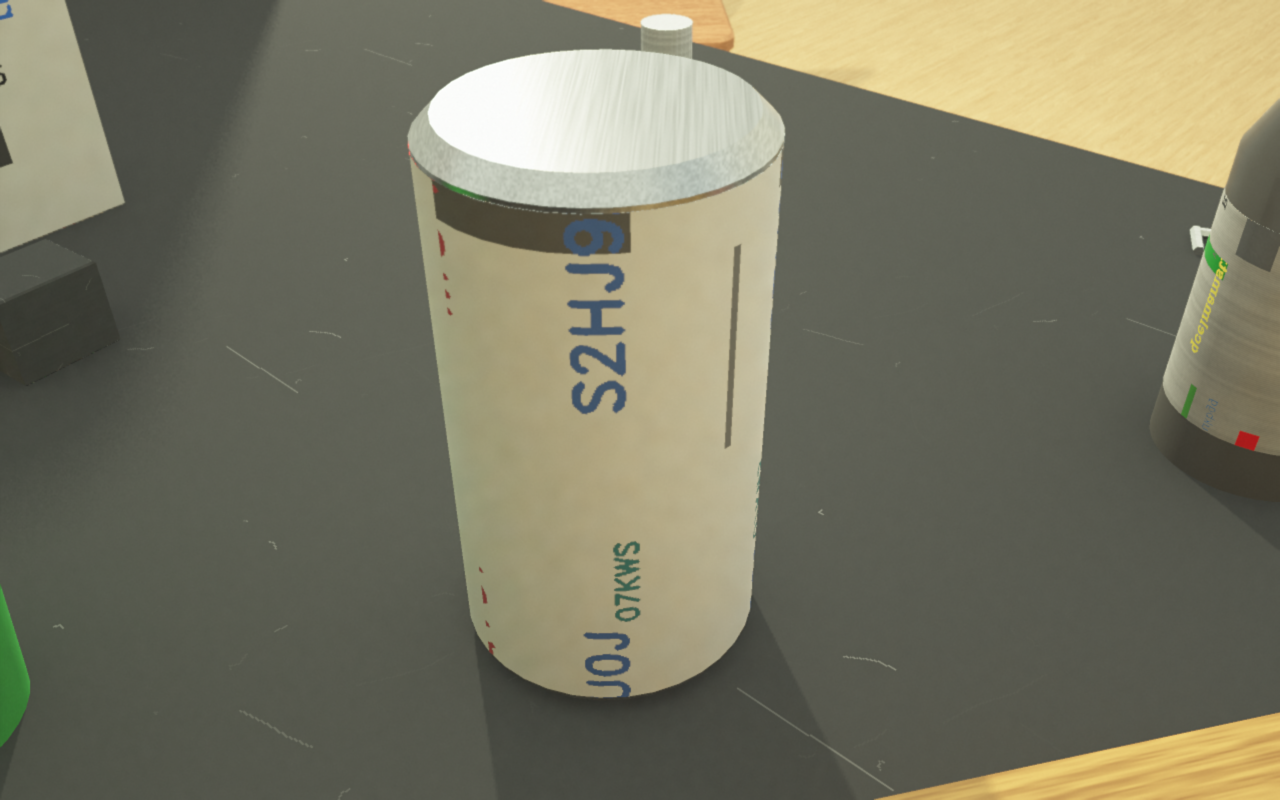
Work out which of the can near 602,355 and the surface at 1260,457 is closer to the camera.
The can near 602,355

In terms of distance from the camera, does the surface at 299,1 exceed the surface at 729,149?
Yep

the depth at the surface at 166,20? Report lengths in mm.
640 mm

